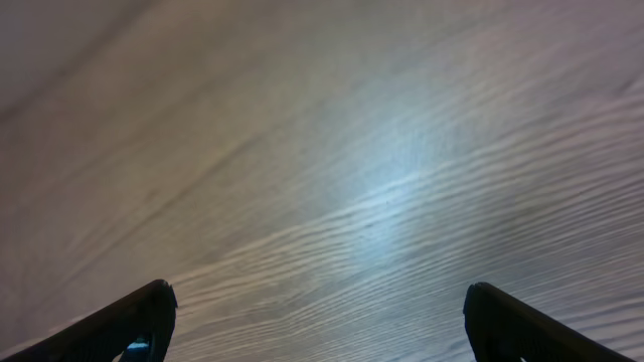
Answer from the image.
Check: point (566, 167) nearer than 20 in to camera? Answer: Yep.
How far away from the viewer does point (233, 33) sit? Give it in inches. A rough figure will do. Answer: About 16 in.
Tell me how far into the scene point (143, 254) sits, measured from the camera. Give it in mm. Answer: About 450 mm.
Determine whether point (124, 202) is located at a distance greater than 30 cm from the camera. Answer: Yep.
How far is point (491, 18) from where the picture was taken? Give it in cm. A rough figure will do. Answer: About 31 cm.
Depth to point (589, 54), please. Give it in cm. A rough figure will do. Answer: About 28 cm.
